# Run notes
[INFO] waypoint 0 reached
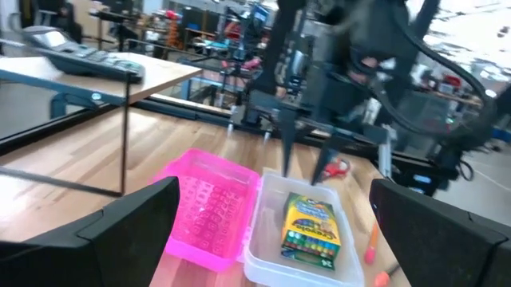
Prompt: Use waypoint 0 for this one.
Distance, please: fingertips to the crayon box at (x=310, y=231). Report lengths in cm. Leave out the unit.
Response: 25.2

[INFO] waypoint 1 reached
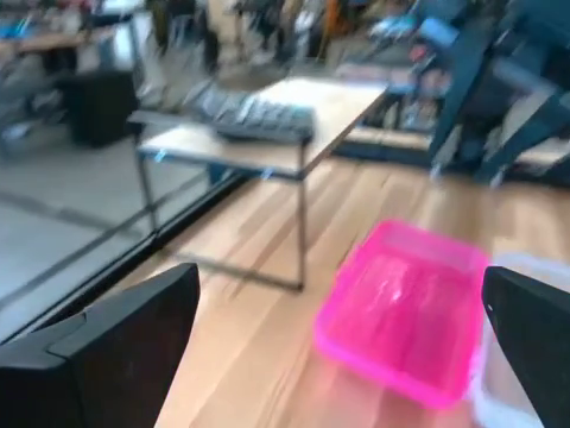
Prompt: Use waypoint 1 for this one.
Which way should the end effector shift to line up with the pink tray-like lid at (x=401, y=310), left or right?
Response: right

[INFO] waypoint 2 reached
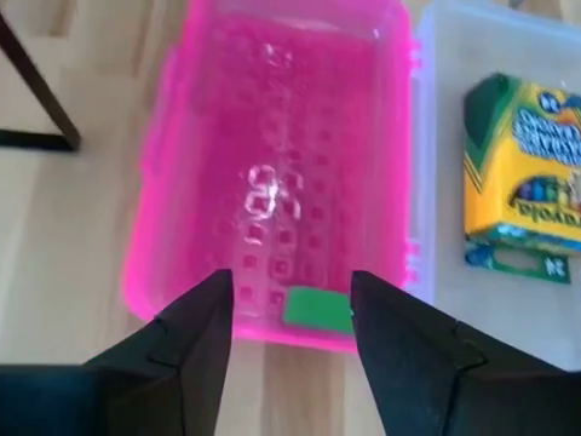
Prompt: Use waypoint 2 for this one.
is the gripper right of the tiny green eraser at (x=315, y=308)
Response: No.

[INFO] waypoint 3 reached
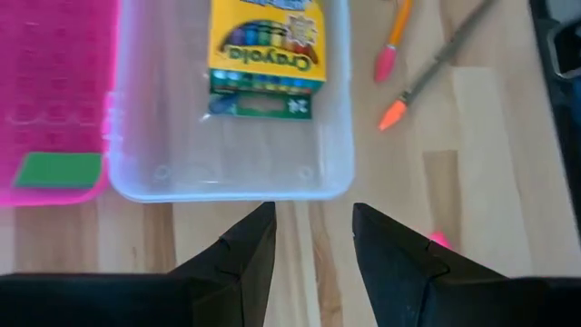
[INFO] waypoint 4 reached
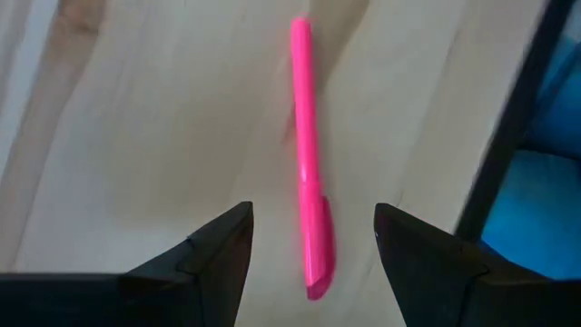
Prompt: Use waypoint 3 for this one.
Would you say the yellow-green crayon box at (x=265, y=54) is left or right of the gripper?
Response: left

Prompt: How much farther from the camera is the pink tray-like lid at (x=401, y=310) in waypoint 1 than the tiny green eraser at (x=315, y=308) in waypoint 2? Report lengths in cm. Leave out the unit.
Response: 19.7

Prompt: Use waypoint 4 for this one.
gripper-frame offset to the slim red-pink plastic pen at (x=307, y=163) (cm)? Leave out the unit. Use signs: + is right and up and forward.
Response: [-0.3, +0.7, +4.0]

